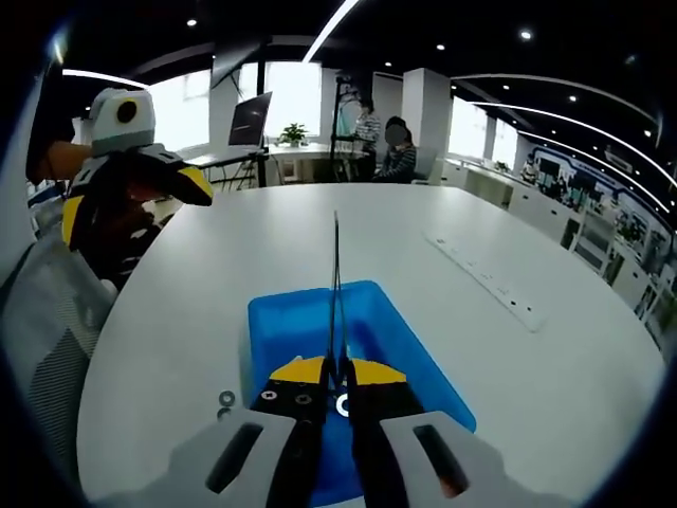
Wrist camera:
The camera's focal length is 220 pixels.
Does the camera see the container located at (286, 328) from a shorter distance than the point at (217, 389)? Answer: No.
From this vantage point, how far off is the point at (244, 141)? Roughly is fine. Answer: 78 centimeters.
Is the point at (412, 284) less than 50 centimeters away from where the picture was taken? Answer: Yes.
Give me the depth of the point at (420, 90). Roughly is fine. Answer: 308 centimeters.
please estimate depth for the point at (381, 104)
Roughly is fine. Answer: 379 centimeters.
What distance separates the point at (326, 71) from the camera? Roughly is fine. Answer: 326 centimeters.
